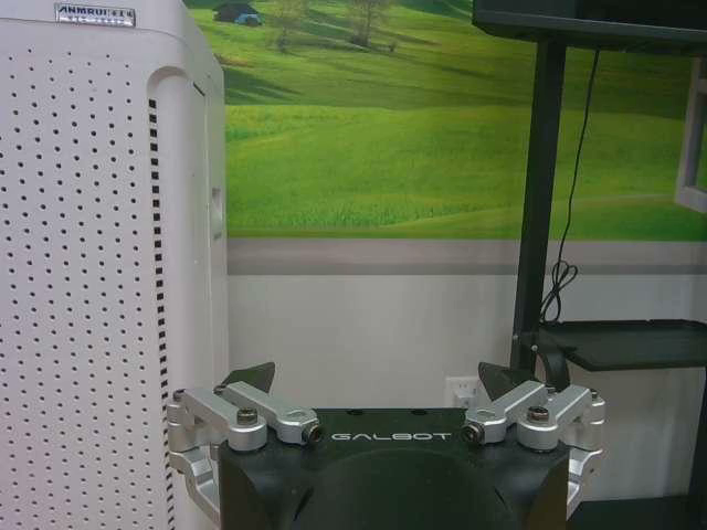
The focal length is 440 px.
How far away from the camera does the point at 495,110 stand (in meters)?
0.98

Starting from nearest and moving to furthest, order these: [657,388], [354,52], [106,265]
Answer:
1. [106,265]
2. [354,52]
3. [657,388]

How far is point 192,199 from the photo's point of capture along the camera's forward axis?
0.48 meters

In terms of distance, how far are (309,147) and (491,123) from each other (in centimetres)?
41.3

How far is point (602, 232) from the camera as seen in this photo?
1.05m

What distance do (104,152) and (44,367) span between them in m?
0.23

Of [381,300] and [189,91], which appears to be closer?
[189,91]

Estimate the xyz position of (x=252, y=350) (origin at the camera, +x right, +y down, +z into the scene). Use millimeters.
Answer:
(-239, 184, 1009)

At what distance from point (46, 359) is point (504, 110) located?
95.9cm

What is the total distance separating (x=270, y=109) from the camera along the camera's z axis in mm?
925

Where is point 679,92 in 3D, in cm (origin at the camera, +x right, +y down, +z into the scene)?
(76.3, -42.3, 101.1)

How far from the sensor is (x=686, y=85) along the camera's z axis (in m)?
1.01

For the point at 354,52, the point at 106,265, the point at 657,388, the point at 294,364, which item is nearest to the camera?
the point at 106,265

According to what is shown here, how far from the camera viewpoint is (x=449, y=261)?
102.3 cm

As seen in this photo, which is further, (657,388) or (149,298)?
(657,388)

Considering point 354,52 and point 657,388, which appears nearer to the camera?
point 354,52

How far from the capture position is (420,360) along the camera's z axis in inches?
41.61

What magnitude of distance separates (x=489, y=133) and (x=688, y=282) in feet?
2.15

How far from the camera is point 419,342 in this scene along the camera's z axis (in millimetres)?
1049

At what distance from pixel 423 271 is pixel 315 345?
1.009ft

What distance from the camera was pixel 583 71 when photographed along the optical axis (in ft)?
3.21

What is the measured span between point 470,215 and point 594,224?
31.5cm

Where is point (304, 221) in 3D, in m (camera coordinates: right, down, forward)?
(-0.114, -0.112, 0.972)
